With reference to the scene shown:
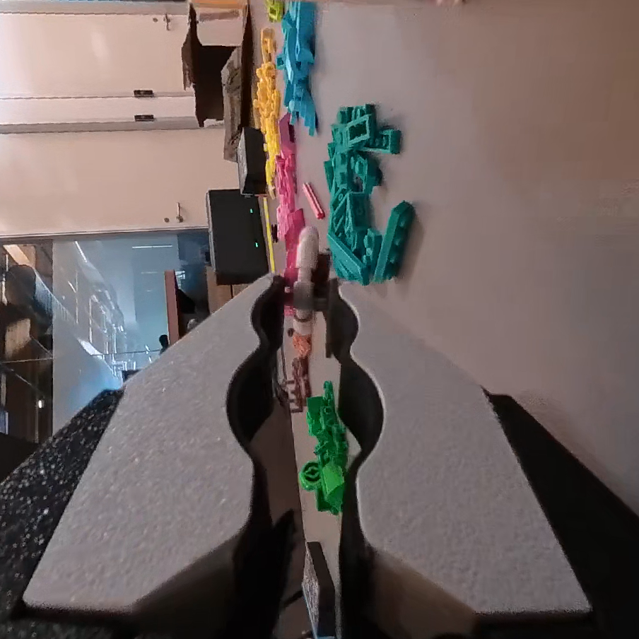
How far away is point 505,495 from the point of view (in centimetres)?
7.8

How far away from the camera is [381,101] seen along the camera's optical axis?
0.697 ft

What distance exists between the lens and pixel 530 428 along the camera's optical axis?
8.9 centimetres

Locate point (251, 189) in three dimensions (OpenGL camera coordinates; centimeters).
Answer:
(-7.1, 13.0, -57.8)

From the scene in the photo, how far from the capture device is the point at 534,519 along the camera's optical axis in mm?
74

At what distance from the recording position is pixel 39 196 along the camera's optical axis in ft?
14.168

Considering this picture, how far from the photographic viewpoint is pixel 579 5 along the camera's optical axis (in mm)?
104

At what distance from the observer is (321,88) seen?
309 millimetres

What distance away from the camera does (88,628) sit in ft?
0.196

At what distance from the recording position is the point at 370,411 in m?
0.095
